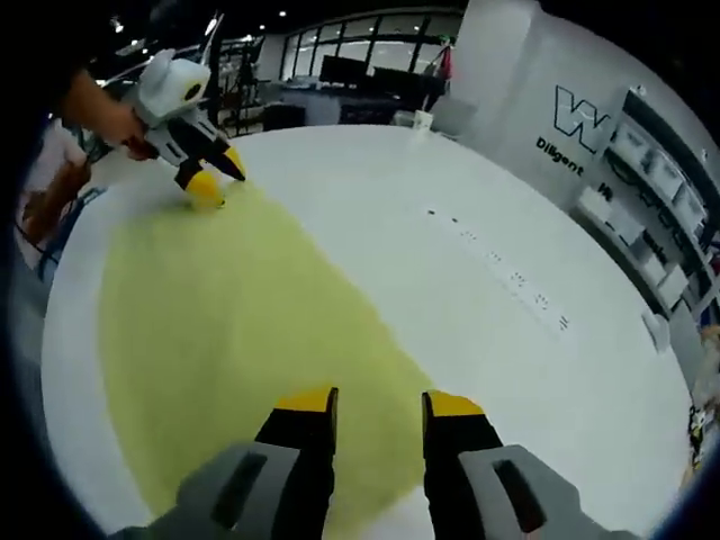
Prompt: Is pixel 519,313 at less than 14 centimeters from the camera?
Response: no

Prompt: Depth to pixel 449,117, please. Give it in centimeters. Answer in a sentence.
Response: Seen from the camera, pixel 449,117 lies at a depth of 166 centimeters.

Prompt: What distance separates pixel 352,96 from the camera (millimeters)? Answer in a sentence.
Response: Pixel 352,96 appears at a camera distance of 1606 millimeters.

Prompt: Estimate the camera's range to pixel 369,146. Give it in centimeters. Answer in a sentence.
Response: In this image, the depth of pixel 369,146 is roughly 47 centimeters.

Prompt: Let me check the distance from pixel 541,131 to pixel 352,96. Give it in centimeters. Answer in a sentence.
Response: Going straight from pixel 541,131 to pixel 352,96 covers 177 centimeters.

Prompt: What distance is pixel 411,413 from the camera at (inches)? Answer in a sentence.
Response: The camera is separated from pixel 411,413 by 5 inches.

